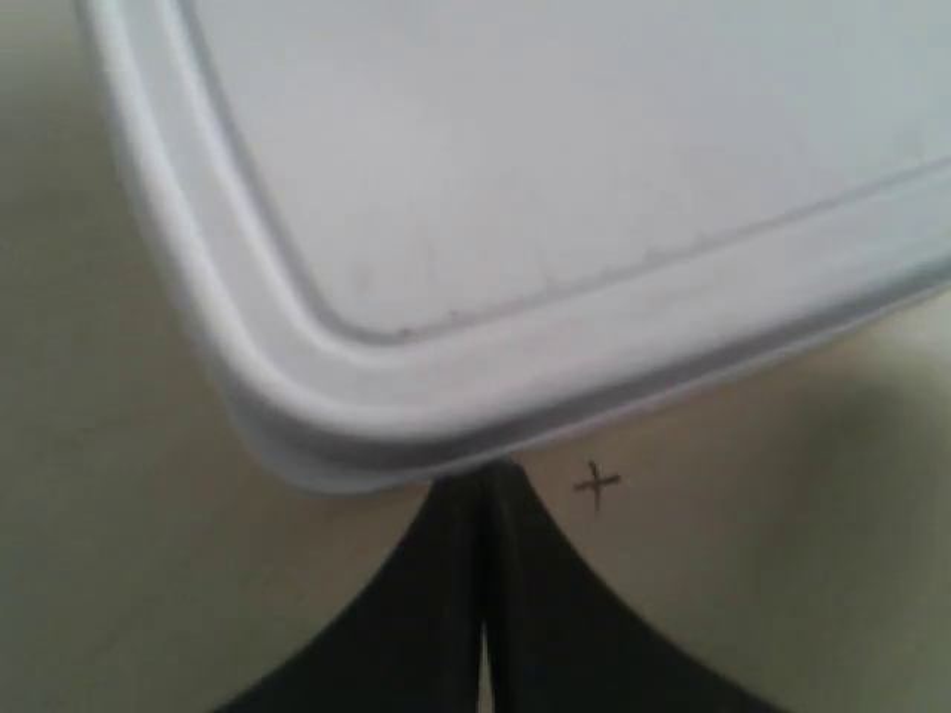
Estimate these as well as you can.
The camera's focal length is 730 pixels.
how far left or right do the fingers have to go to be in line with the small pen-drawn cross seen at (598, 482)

right 2.4 cm

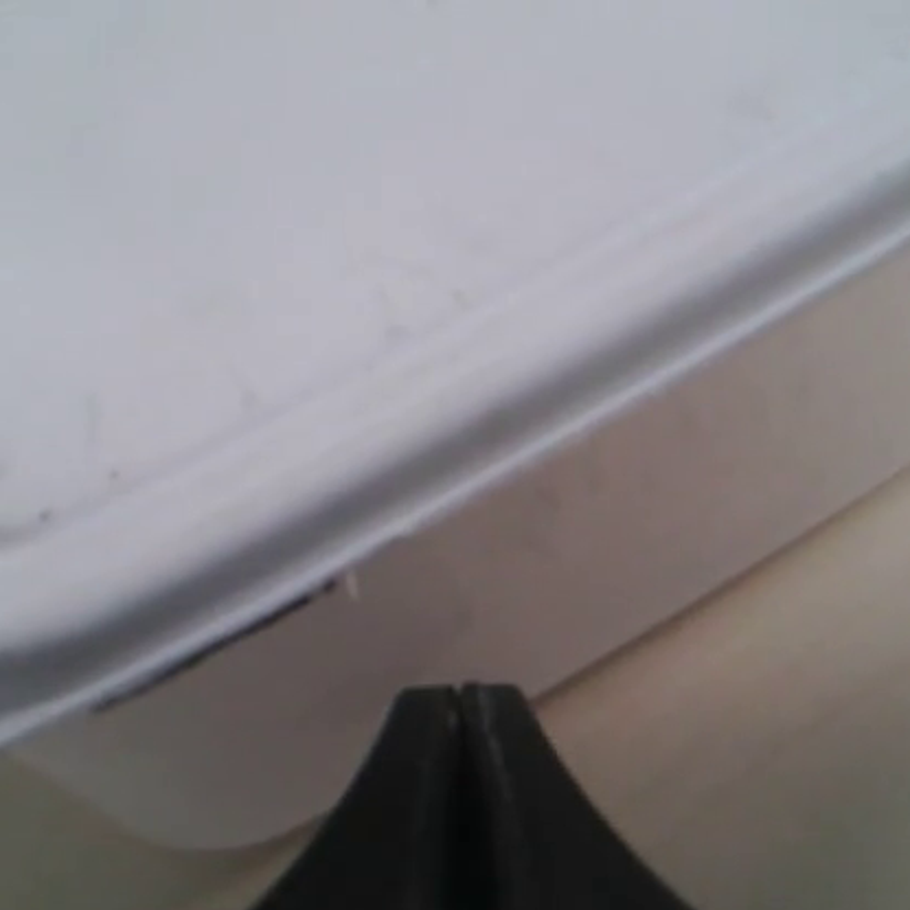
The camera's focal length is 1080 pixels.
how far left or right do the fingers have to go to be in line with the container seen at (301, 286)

left 1.6 cm

